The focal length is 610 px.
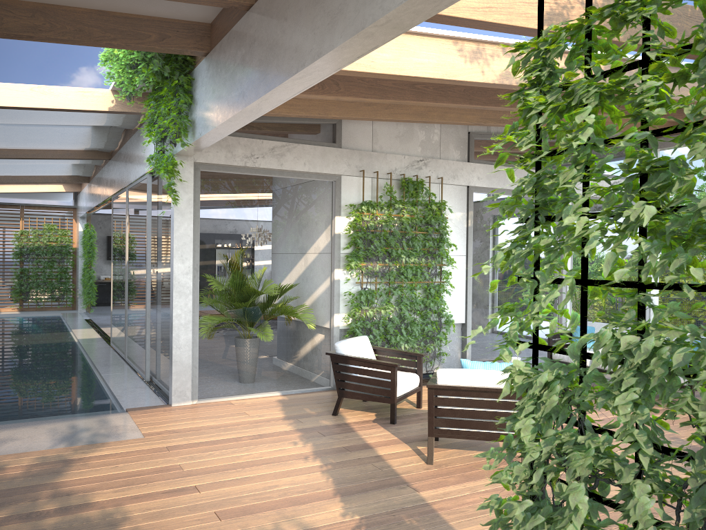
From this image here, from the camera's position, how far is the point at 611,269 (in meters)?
1.80

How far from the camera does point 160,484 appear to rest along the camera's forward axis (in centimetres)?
434

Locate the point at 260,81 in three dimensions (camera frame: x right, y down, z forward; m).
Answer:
(-0.64, -1.25, 4.19)

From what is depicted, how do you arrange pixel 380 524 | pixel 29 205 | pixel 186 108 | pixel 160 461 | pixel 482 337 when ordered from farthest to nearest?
pixel 29 205
pixel 482 337
pixel 186 108
pixel 160 461
pixel 380 524

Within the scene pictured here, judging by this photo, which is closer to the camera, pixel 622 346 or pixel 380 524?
pixel 622 346

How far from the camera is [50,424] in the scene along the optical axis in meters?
5.87

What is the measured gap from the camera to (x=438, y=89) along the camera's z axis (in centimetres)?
653

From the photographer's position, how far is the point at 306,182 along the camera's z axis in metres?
7.37

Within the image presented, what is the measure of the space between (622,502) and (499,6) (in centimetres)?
343

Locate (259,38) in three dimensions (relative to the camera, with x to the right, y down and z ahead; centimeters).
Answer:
(-64, -155, 421)

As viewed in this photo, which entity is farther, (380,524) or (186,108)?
(186,108)

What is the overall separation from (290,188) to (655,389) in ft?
19.5

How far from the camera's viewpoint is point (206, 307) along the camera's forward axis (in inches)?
268

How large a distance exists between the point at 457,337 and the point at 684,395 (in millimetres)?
7045

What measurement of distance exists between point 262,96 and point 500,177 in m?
5.34

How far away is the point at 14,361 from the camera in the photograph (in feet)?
32.1

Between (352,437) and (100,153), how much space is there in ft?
27.1

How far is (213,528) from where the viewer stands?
3642 millimetres

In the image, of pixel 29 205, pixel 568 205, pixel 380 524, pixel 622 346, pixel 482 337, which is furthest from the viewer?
pixel 29 205

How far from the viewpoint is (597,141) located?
5.93 ft

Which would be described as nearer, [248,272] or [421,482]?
[421,482]

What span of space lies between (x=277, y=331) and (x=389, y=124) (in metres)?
3.01

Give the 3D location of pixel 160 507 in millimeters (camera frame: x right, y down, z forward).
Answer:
(-1235, 1558, 3932)
